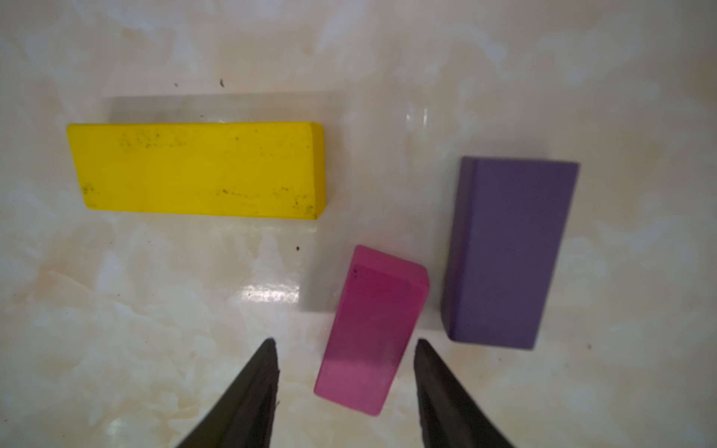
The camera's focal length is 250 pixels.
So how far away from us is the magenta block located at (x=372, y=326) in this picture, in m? Roughly 0.092 m from the viewpoint.
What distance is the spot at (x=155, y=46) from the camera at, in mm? The depth is 97 mm.
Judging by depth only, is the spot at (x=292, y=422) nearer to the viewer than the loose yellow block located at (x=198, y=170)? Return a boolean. false
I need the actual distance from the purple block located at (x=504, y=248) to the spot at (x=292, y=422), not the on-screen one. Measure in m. Around 0.131 m.
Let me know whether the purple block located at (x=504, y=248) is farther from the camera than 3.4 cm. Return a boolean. true
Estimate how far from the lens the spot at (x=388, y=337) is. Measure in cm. 9.2 cm from the camera.
